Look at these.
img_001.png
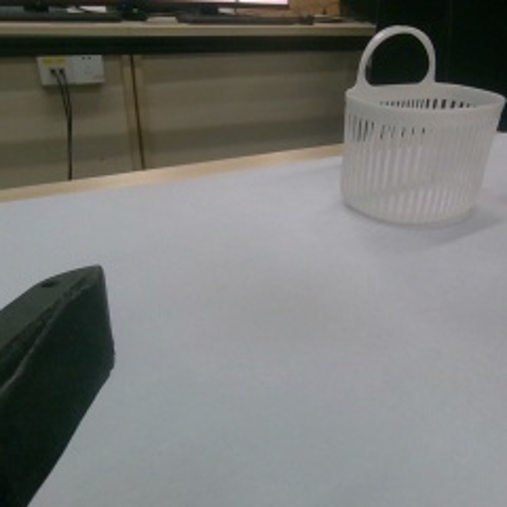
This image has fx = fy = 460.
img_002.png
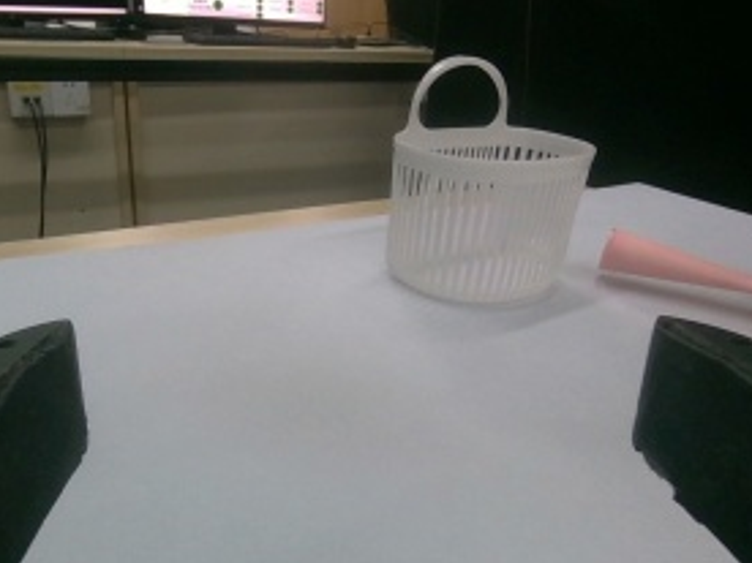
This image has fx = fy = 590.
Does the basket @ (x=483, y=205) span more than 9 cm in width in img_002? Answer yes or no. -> yes
